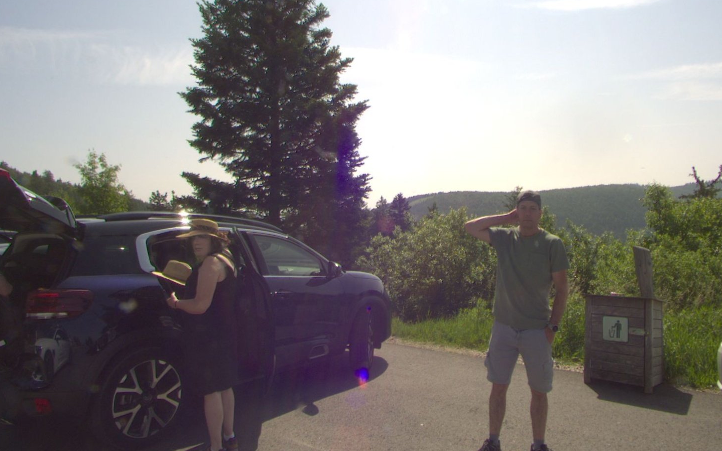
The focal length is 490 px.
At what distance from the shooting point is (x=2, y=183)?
10.0ft

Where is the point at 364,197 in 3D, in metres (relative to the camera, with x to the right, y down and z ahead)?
(0.12, -0.91, 16.76)

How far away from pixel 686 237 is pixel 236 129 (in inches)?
528

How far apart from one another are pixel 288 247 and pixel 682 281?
981cm

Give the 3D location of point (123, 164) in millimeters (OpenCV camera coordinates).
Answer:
(-8973, -2225, 18741)

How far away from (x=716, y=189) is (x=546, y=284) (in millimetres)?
63773

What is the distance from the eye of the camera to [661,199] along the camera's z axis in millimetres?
14643

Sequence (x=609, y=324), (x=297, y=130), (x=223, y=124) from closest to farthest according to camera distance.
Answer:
1. (x=609, y=324)
2. (x=223, y=124)
3. (x=297, y=130)

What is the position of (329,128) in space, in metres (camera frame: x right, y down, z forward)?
(-0.90, -2.71, 14.22)

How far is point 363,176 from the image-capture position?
49.0 feet

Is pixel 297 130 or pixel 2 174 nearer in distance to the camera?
pixel 2 174

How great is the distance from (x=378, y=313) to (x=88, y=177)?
50.8 feet

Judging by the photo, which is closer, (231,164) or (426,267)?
(231,164)

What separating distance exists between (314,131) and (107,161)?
8.73 metres

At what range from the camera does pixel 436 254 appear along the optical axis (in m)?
22.0

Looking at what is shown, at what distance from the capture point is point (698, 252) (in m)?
13.6

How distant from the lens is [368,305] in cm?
603

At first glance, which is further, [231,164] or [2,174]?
[231,164]

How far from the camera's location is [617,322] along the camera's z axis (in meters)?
5.14

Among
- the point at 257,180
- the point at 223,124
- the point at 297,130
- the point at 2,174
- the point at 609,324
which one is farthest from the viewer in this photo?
the point at 257,180

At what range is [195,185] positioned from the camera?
1588 cm

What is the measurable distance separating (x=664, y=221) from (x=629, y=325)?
11.7 metres

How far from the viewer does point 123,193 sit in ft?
61.3
